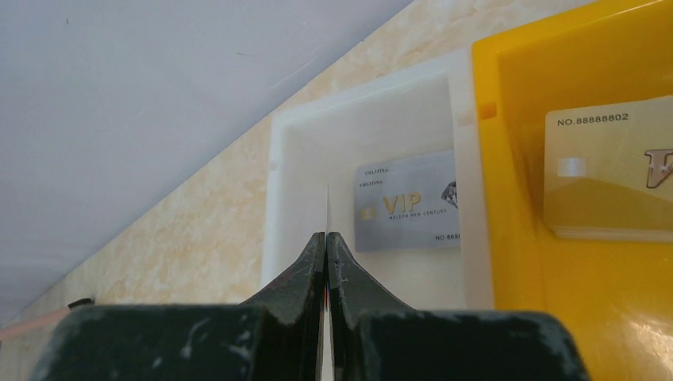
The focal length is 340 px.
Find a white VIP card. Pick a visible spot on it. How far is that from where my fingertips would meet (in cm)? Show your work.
Where the fingertips would meet: pixel (327, 240), depth ~ 14.9 cm
White VIP card: pixel (405, 186), depth ~ 22.8 cm
Forward = object depth - fingertip depth = 22.8 - 14.9 = 7.9 cm
Right of the fingertips ~ 4.9 cm
Down from the fingertips ~ -2.4 cm
Total distance = sqrt(forward**2 + right**2 + down**2) = sqrt(7.9**2 + 4.9**2 + (-2.4)**2) = 9.6 cm
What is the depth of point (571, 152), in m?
0.15
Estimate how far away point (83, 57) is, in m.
0.25
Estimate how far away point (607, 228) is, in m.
0.14
